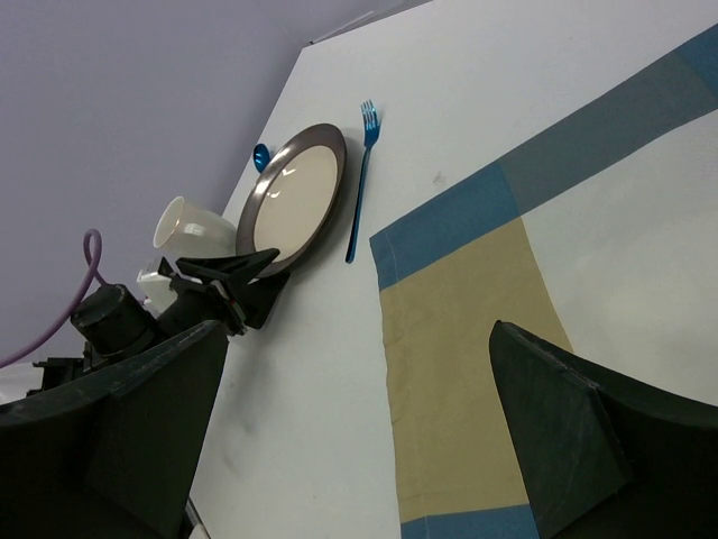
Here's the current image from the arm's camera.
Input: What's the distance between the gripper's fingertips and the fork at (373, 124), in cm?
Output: Roughly 44.3 cm
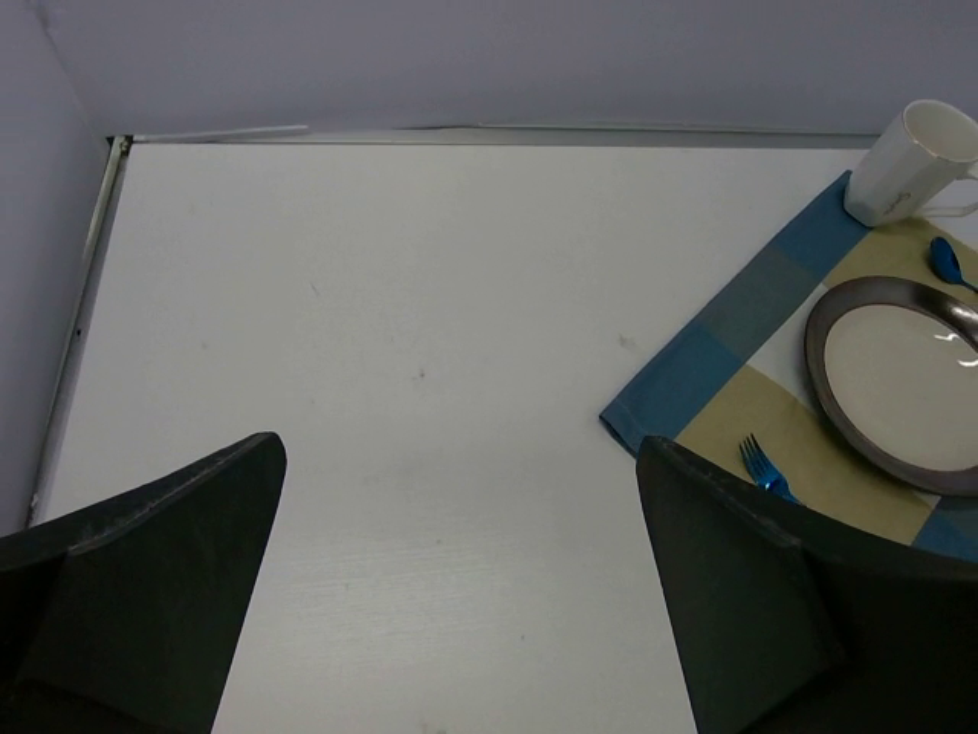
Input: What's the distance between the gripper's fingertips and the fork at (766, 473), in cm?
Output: Roughly 43.9 cm
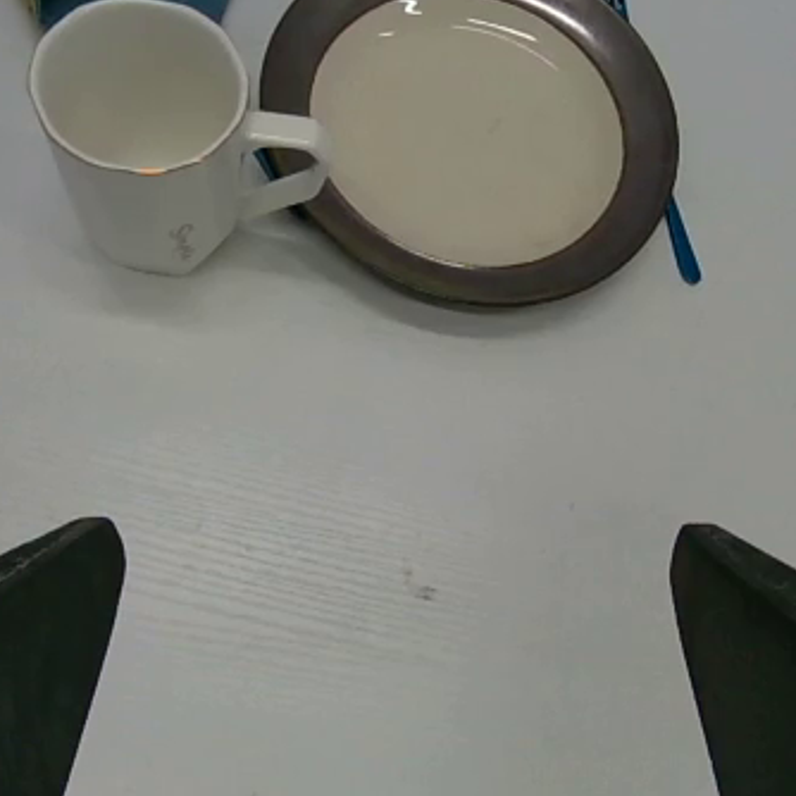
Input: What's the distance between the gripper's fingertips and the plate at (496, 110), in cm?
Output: Roughly 41.6 cm
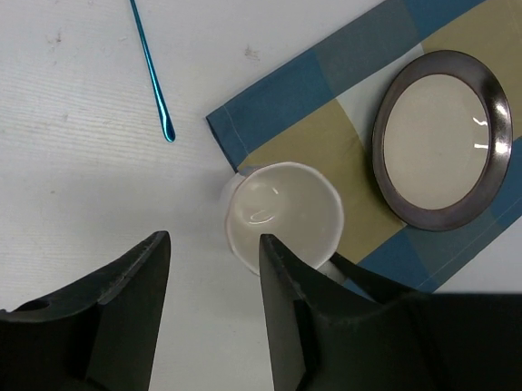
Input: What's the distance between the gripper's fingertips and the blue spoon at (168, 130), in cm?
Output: Roughly 24.3 cm
